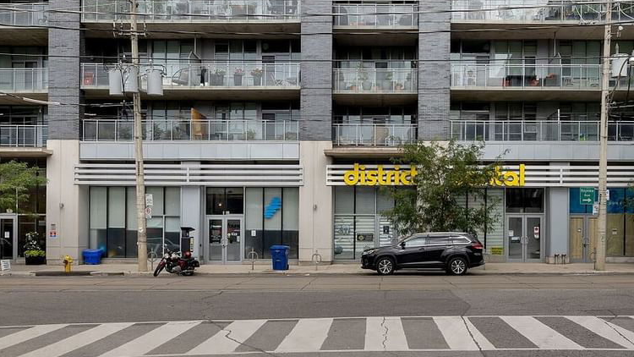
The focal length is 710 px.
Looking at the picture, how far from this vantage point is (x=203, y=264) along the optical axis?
32.0 m

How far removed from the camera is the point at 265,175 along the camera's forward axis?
32.2 m

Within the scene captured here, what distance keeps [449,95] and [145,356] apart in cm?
2336

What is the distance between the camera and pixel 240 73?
32192 mm

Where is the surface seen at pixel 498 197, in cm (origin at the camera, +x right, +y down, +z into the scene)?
(837, 87, 3228)

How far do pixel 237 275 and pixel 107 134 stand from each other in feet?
34.4

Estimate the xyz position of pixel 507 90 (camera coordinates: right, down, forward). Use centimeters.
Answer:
(861, -394, 3142)

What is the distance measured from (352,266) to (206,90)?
10210 mm

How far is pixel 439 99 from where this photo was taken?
31264 mm

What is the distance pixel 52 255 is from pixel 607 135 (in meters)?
24.9

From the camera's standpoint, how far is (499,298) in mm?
17111

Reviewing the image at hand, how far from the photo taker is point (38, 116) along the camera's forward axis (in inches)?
1375

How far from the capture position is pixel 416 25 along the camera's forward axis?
31.5 metres

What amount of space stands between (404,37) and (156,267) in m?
15.1

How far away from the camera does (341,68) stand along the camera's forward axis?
32288 mm

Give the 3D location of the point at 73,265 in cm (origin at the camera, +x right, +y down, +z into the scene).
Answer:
(-1062, 379, 3223)

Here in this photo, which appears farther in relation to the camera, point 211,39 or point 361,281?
point 211,39

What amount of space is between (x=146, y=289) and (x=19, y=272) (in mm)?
10492

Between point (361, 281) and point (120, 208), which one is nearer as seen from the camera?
point (361, 281)

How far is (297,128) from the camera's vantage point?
32350 millimetres
